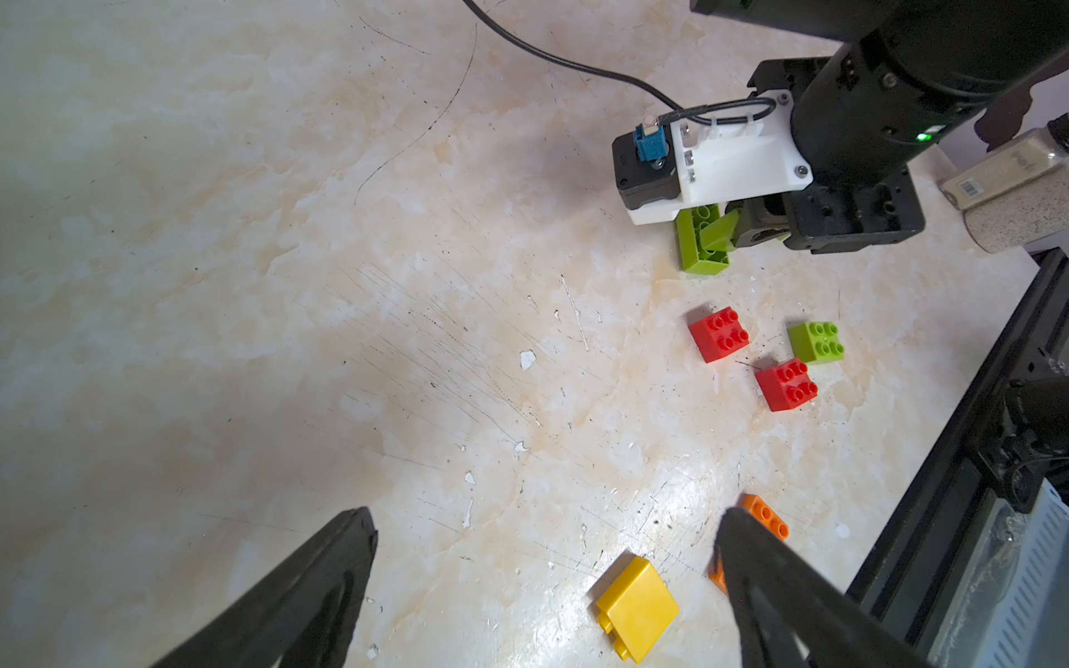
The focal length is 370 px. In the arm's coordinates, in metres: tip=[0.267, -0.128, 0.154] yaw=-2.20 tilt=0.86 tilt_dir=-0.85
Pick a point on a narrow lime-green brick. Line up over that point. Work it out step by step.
Narrow lime-green brick: at (814, 337)
Spot straight below the gripper: (479, 498)
Offset right in the picture ≈ 0.273 m
Offset up in the picture ≈ 0.113 m
Picture right, in the arm's axes = (cos(yaw), sin(yaw)) = (cos(-2.20), sin(-2.20)) = (-0.589, -0.808)
Picture up, in the arm's axes = (-sin(yaw), cos(yaw)) = (0.808, -0.589)
Move = offset right · picture right + offset up · picture up = 0.273 · (-0.589, -0.808) + 0.113 · (0.808, -0.589) = (-0.069, -0.287) m
New position = tip + move = (0.267, -0.128) + (-0.069, -0.287) = (0.198, -0.415) m
Distance to move = √((-0.069)² + (-0.287)²) = 0.295 m
Already lined up (within 0.02 m)? 0.295 ≥ 0.02, so no
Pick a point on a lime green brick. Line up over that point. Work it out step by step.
Lime green brick: at (703, 228)
Spot straight below the gripper: (479, 498)
Offset right in the picture ≈ 0.168 m
Offset up in the picture ≈ 0.188 m
Picture right, in the arm's axes = (cos(yaw), sin(yaw)) = (cos(-2.20), sin(-2.20)) = (-0.589, -0.808)
Picture up, in the arm's axes = (-sin(yaw), cos(yaw)) = (0.808, -0.589)
Move = offset right · picture right + offset up · picture up = 0.168 · (-0.589, -0.808) + 0.188 · (0.808, -0.589) = (0.053, -0.246) m
New position = tip + move = (0.267, -0.128) + (0.053, -0.246) = (0.320, -0.374) m
Distance to move = √(0.053² + (-0.246)²) = 0.252 m
Already lined up (within 0.02 m)? 0.252 ≥ 0.02, so no
